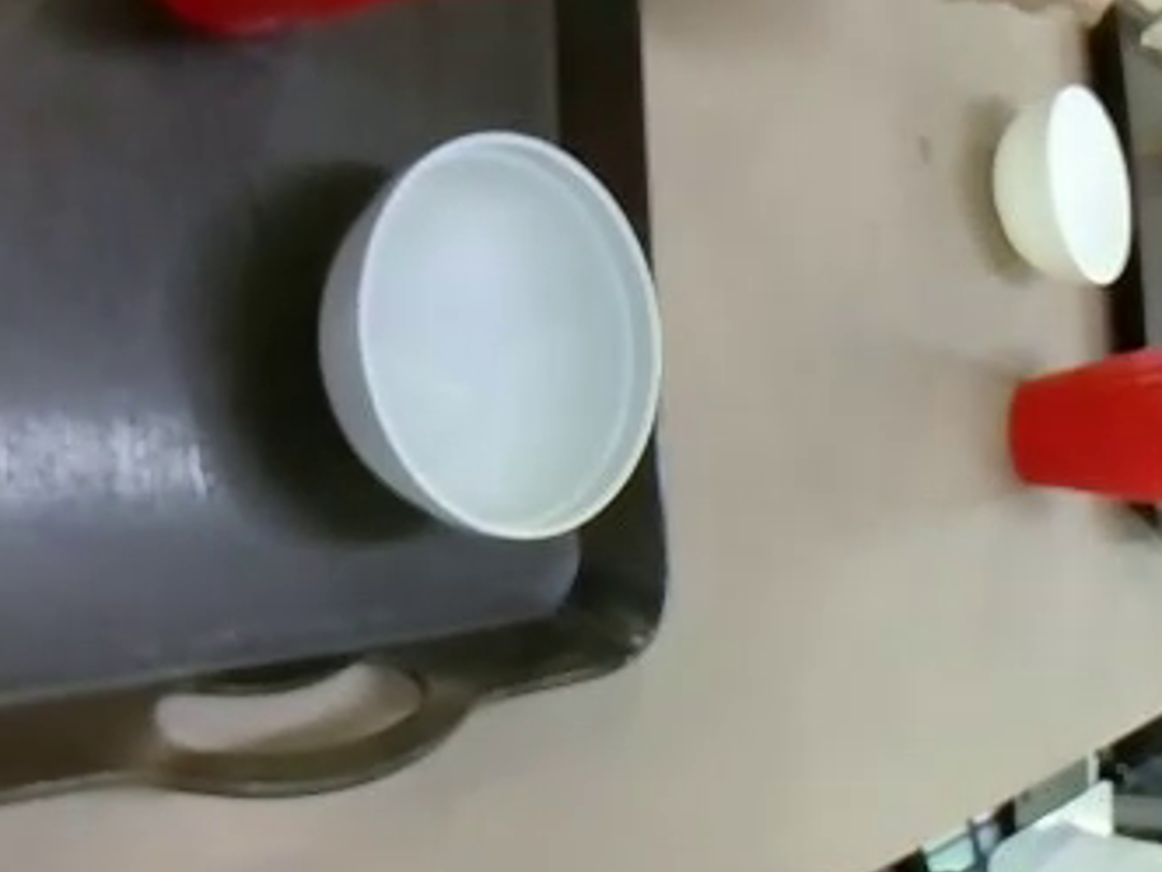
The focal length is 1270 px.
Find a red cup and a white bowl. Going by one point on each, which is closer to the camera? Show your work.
Red cup: at (1135, 428), depth ≈ 63.0 cm
White bowl: at (491, 341), depth ≈ 38.7 cm
Depths: 38.7 < 63.0
Closer to the camera: white bowl
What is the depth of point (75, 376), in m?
0.300
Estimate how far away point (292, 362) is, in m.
0.355
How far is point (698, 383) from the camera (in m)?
0.505
